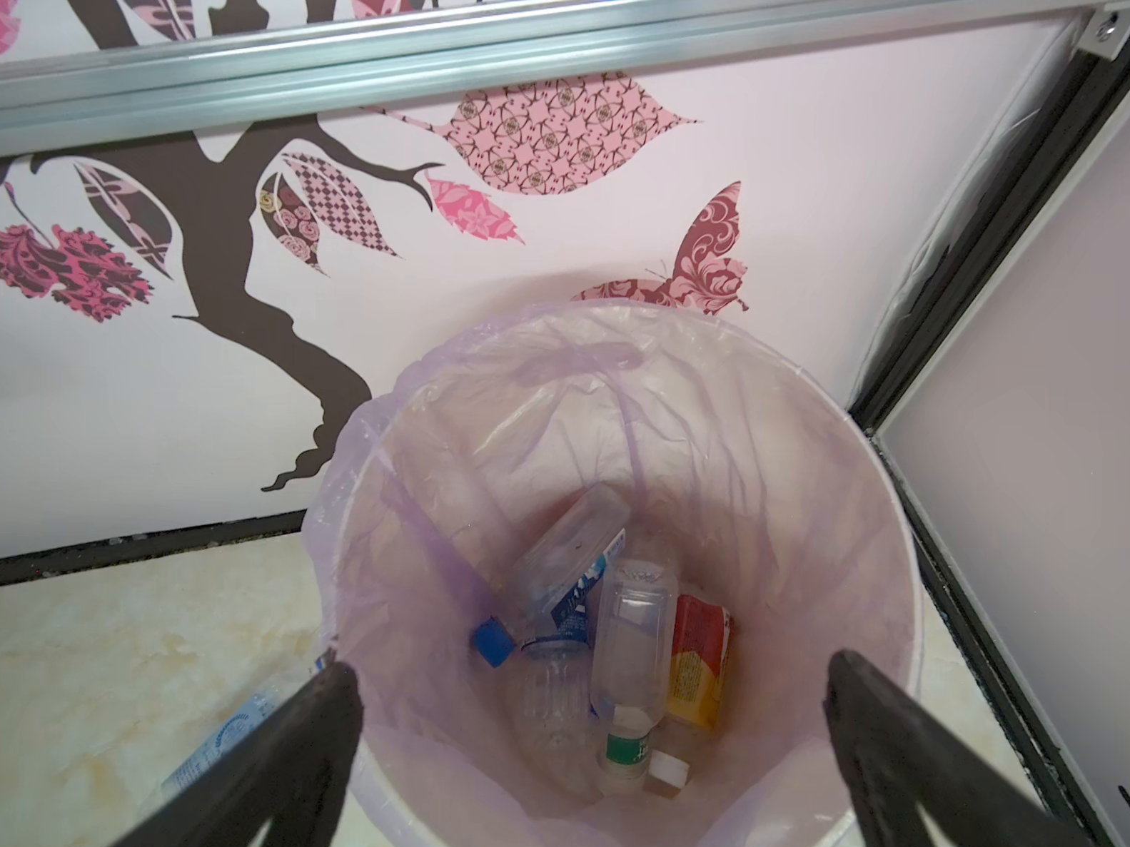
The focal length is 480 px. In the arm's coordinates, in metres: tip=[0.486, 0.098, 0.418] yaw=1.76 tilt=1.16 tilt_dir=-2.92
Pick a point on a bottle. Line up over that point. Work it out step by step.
Bottle: pixel (632, 649)
Going straight down, the gripper lands at: (614, 792)
Error right in the image ≈ 0.019 m
Error up in the image ≈ 0.083 m
Image right, in the arm's axes = (cos(yaw), sin(yaw)) = (cos(1.76), sin(1.76)) = (-0.188, 0.982)
Image up, in the arm's axes = (-sin(yaw), cos(yaw)) = (-0.982, -0.188)
Move = error right · image right + error up · image up = 0.019 · (-0.188, 0.982) + 0.083 · (-0.982, -0.188) = (-0.085, 0.003) m
Goal = tip + move = (0.486, 0.098) + (-0.085, 0.003) = (0.401, 0.101) m
Length of the move = √((-0.085)² + 0.003²) = 0.085 m
Lined up to begin with (within 0.02 m)? 0.085 ≥ 0.02, so no
